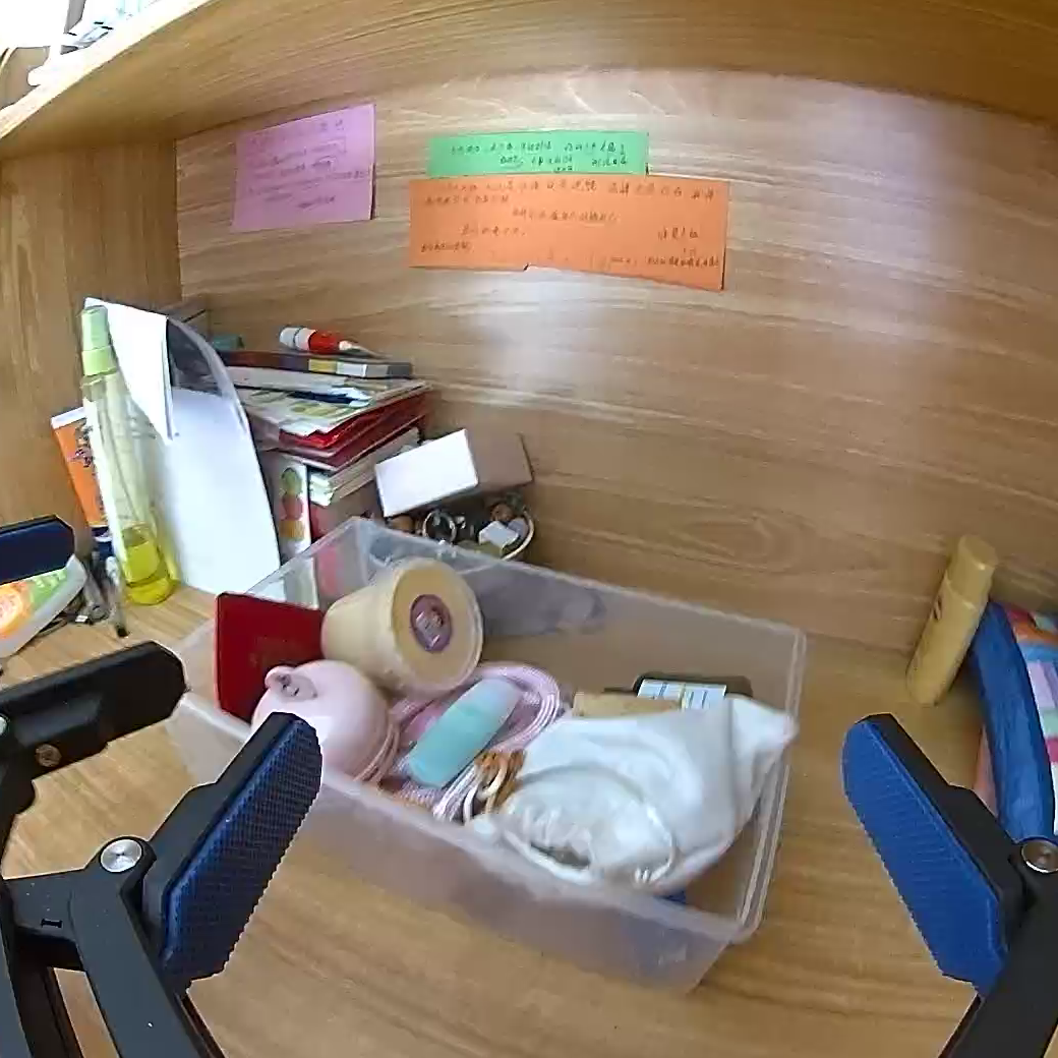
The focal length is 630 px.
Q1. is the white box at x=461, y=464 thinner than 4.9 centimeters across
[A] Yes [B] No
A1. A

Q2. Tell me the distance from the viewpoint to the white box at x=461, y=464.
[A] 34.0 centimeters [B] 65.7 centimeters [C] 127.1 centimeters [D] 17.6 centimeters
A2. A

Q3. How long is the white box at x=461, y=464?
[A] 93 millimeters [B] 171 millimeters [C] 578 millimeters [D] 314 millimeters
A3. A

